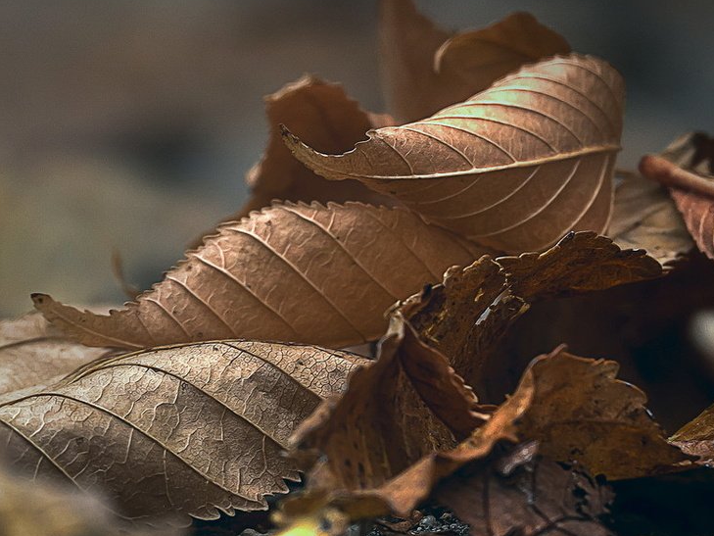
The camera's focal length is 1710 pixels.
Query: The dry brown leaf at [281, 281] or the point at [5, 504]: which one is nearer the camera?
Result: The point at [5, 504] is closer to the camera.
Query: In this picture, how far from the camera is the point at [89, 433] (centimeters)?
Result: Maybe 22.5 cm.
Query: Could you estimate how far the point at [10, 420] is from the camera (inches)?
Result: 8.9 in or so.
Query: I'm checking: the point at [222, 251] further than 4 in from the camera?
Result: Yes
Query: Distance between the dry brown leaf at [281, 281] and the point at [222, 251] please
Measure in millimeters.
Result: It comes to 9 mm.
